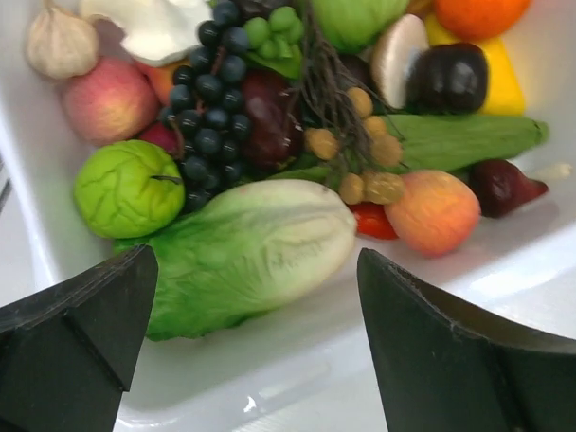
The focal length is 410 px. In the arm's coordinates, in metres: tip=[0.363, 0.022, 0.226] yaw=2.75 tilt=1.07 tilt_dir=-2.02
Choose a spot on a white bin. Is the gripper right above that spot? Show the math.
White bin: at (216, 380)
Going straight down, the gripper lands at: (246, 267)
Error right in the picture ~ -0.017 m
Error up in the picture ~ -0.062 m
Picture right, in the arm's axes = (cos(yaw), sin(yaw)) = (cos(2.75), sin(2.75)) = (-0.924, 0.382)
Picture up, in the arm's axes = (-sin(yaw), cos(yaw)) = (-0.382, -0.924)
Move = error right * picture right + error up * picture up = -0.017 * (-0.924, 0.382) + (-0.062) * (-0.382, -0.924) = (0.039, 0.051) m
New position = tip + move = (0.363, 0.022) + (0.039, 0.051) = (0.402, 0.073) m
Length of the move = sqrt(0.039**2 + 0.051**2) = 0.064 m
Lined up (within 0.02 m)? 0.064 >= 0.02, so no
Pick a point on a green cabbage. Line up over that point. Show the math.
Green cabbage: at (252, 251)
Going straight down, the gripper lands at: (246, 267)
Error right in the picture ~ 0.003 m
Error up in the picture ~ 0.010 m
Picture right, in the arm's axes = (cos(yaw), sin(yaw)) = (cos(2.75), sin(2.75)) = (-0.924, 0.382)
Picture up, in the arm's axes = (-sin(yaw), cos(yaw)) = (-0.382, -0.924)
Move = error right * picture right + error up * picture up = 0.003 * (-0.924, 0.382) + 0.010 * (-0.382, -0.924) = (-0.007, -0.008) m
New position = tip + move = (0.363, 0.022) + (-0.007, -0.008) = (0.356, 0.014) m
Length of the move = sqrt((-0.007)**2 + (-0.008)**2) = 0.011 m
Lined up before moving (within 0.02 m)? 0.011 < 0.02, so yes
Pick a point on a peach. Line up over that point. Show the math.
Peach: at (434, 216)
Going straight down, the gripper lands at: (246, 267)
Error right in the picture ~ 0.128 m
Error up in the picture ~ 0.035 m
Picture right, in the arm's axes = (cos(yaw), sin(yaw)) = (cos(2.75), sin(2.75)) = (-0.924, 0.382)
Picture up, in the arm's axes = (-sin(yaw), cos(yaw)) = (-0.382, -0.924)
Move = error right * picture right + error up * picture up = 0.128 * (-0.924, 0.382) + 0.035 * (-0.382, -0.924) = (-0.132, 0.017) m
New position = tip + move = (0.363, 0.022) + (-0.132, 0.017) = (0.231, 0.039) m
Length of the move = sqrt((-0.132)**2 + 0.017**2) = 0.133 m
Lined up before moving (within 0.02 m)? 0.133 >= 0.02, so no
